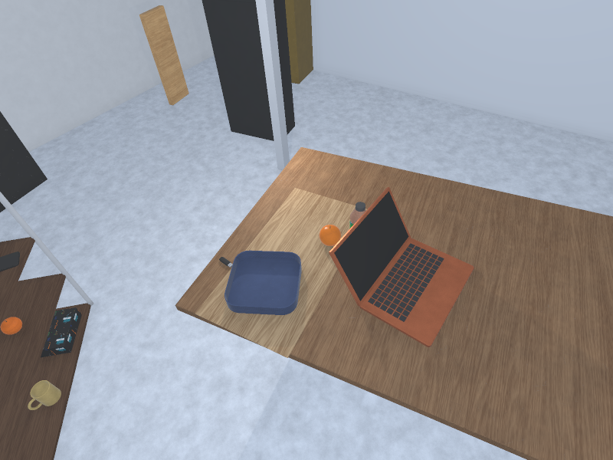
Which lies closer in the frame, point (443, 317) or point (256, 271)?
point (443, 317)

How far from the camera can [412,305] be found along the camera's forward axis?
1.033 metres

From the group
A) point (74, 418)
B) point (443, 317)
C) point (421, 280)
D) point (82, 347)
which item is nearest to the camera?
point (443, 317)

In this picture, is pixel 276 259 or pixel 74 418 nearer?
pixel 276 259

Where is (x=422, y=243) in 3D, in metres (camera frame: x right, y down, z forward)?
(0.367, 0.042, 1.186)

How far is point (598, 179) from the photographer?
2351 mm

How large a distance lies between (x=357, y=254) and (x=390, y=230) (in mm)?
165

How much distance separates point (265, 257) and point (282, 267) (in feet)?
0.223

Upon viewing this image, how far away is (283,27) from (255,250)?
5.886 feet

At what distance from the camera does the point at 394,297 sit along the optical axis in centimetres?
105.3

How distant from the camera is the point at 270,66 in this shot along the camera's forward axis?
205.6 centimetres

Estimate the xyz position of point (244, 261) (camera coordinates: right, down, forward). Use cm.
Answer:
(-19.4, 9.8, 118.4)

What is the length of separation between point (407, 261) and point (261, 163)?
172.0 centimetres

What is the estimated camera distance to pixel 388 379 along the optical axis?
90.9 centimetres

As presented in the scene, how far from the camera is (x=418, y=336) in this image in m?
0.969

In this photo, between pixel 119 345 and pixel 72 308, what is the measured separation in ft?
0.995

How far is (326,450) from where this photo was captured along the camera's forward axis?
139.2 centimetres

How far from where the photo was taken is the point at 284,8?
234.5cm

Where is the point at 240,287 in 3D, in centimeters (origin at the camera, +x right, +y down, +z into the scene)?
(-19.5, 17.0, 111.6)

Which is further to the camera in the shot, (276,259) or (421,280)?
(276,259)

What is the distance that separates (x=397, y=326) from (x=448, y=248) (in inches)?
13.61

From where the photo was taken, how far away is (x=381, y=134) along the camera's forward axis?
2817mm

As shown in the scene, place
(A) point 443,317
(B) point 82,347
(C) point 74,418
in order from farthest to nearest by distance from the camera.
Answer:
1. (B) point 82,347
2. (C) point 74,418
3. (A) point 443,317
